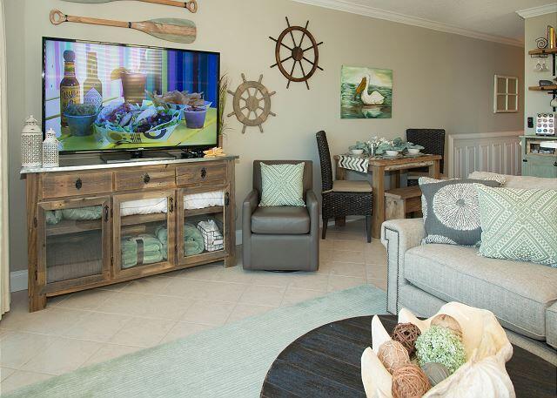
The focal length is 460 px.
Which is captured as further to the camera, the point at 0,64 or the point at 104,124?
the point at 104,124

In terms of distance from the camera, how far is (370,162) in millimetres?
4738

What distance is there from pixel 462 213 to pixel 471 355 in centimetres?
155

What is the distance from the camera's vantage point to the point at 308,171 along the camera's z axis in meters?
4.27

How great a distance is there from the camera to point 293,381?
1425 mm

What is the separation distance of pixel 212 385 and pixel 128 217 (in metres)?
1.65

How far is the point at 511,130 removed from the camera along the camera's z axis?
24.8 feet

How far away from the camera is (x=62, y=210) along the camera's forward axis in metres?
3.04

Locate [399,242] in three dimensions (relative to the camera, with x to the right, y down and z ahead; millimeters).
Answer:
(723, 261, 2730)

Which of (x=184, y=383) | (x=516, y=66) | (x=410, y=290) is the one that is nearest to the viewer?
(x=184, y=383)

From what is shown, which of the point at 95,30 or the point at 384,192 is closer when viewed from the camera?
the point at 95,30

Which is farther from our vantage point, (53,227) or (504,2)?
(504,2)

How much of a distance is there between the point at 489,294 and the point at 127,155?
286 cm

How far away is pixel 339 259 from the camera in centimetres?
410

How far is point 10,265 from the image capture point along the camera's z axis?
3.38 metres

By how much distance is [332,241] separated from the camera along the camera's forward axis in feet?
15.5

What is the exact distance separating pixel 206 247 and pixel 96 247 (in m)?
0.90

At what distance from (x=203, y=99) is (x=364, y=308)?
2167 millimetres

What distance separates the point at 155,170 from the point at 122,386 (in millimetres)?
1725

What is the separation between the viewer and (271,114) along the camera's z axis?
15.4ft

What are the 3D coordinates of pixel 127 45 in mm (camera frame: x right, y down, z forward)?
(-1130, -1147, 3408)

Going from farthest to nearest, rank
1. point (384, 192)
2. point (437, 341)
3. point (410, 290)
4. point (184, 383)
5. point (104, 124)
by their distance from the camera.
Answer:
point (384, 192)
point (104, 124)
point (410, 290)
point (184, 383)
point (437, 341)

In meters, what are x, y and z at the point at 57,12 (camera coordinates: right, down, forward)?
(-1.64, -1.38, 3.38)
